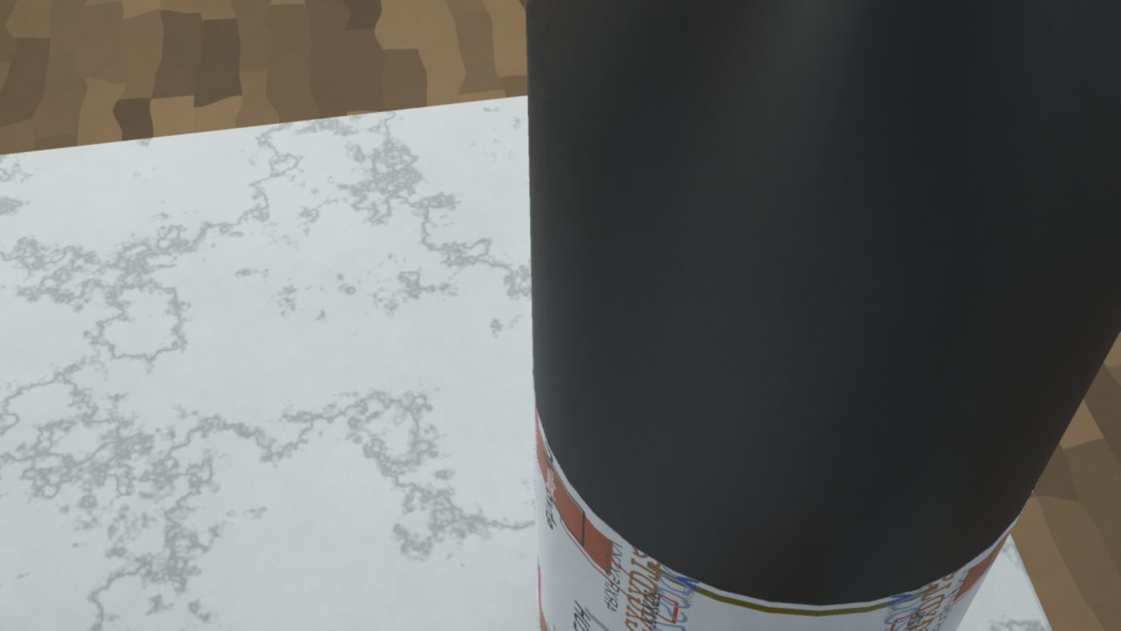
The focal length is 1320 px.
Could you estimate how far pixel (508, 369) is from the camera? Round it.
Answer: Estimated at 42 cm.
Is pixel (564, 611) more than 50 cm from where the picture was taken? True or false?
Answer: False
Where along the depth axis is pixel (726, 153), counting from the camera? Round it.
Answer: Its depth is about 14 cm.
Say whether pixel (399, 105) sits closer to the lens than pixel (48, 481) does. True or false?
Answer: False
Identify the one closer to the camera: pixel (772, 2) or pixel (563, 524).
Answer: Pixel (772, 2) is nearer.
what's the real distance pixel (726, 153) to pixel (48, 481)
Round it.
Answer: My estimate is 31 cm.
